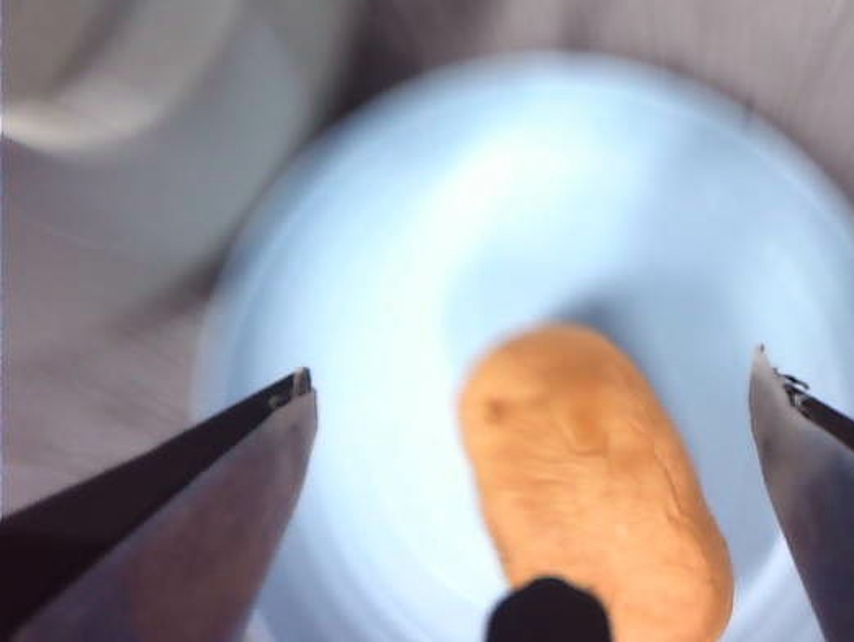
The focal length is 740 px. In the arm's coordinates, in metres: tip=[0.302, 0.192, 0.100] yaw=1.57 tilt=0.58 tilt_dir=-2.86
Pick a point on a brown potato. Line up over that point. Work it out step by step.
Brown potato: at (591, 493)
Spot straight below the gripper: (564, 388)
Error right in the image ≈ 0.007 m
Error up in the image ≈ -0.023 m
Image right, in the arm's axes = (cos(yaw), sin(yaw)) = (cos(1.57), sin(1.57)) = (0.001, 1.000)
Image up, in the arm's axes = (-sin(yaw), cos(yaw)) = (-1.000, 0.001)
Move = error right · image right + error up · image up = 0.007 · (0.001, 1.000) + (-0.023) · (-1.000, 0.001) = (0.023, 0.007) m
Goal = tip + move = (0.302, 0.192) + (0.023, 0.007) = (0.325, 0.199) m
Distance to move = √(0.023² + 0.007²) = 0.024 m
Lined up before moving (within 0.02 m)? 0.024 ≥ 0.02, so no
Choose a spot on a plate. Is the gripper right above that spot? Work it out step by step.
Plate: at (514, 192)
Spot straight below the gripper: (564, 388)
Error right in the image ≈ -0.021 m
Error up in the image ≈ 0.060 m
Image right, in the arm's axes = (cos(yaw), sin(yaw)) = (cos(1.57), sin(1.57)) = (0.001, 1.000)
Image up, in the arm's axes = (-sin(yaw), cos(yaw)) = (-1.000, 0.001)
Move = error right · image right + error up · image up = -0.021 · (0.001, 1.000) + 0.060 · (-1.000, 0.001) = (-0.060, -0.021) m
Goal = tip + move = (0.302, 0.192) + (-0.060, -0.021) = (0.242, 0.171) m
Distance to move = √((-0.060)² + (-0.021)²) = 0.064 m
Lined up (within 0.02 m)? 0.064 ≥ 0.02, so no
